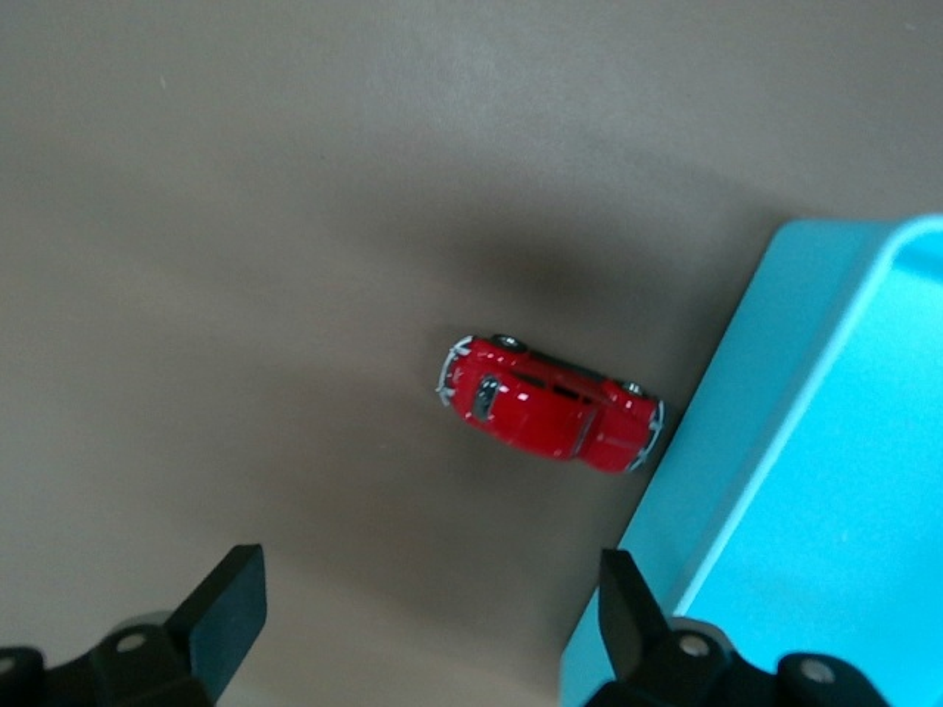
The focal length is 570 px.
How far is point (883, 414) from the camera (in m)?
0.29
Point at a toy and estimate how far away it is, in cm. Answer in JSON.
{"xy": [550, 402], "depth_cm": 26.9}
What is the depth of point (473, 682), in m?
0.38
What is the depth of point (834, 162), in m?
0.25
